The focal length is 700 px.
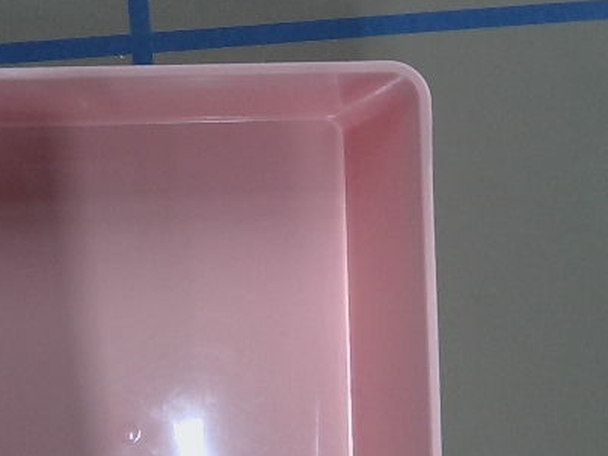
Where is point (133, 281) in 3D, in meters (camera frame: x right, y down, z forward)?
(-0.084, 0.027, 0.343)

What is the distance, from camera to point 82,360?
342 mm

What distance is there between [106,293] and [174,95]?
4.46 inches

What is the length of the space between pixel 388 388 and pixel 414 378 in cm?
3.4

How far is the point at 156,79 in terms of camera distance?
246mm

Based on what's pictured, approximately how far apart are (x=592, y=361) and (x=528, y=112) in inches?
5.27

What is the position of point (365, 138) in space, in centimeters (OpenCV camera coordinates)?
(2.8, -4.1, 32.1)

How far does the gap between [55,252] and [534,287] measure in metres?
0.245

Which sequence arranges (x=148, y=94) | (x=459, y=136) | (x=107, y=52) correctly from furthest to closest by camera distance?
(x=459, y=136) → (x=107, y=52) → (x=148, y=94)

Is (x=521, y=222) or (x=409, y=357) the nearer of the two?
(x=409, y=357)

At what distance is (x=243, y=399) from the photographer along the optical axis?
35.4 cm

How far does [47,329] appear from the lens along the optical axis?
338mm

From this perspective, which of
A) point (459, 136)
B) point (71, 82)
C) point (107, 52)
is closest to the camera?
point (71, 82)

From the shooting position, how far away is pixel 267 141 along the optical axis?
0.347m

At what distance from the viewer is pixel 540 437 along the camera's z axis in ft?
1.251

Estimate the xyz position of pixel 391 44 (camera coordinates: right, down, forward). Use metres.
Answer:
(0.045, -0.094, 0.356)

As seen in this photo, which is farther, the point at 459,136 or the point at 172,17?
the point at 459,136

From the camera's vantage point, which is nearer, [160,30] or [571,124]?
[160,30]

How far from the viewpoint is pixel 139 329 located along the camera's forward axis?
345mm

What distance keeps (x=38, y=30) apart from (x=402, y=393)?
0.239 m

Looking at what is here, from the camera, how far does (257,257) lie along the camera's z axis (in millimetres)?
350

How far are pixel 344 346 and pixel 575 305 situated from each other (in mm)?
123

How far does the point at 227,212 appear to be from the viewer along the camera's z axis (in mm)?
347
